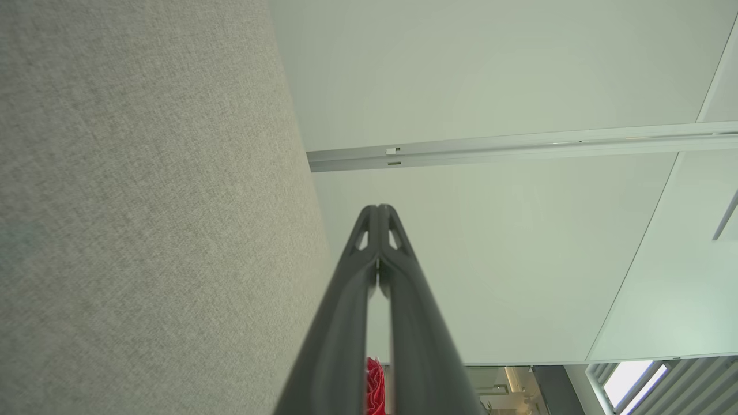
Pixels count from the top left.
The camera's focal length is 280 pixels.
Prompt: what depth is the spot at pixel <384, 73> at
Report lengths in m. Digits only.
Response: 0.606

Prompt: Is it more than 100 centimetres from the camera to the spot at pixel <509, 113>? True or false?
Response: false

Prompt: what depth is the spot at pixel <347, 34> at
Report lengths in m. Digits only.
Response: 0.572

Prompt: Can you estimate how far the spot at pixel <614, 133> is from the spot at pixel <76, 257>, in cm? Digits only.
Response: 89.5

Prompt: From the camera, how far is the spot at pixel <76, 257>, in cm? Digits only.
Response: 11.4

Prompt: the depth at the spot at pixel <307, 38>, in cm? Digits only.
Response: 58.9

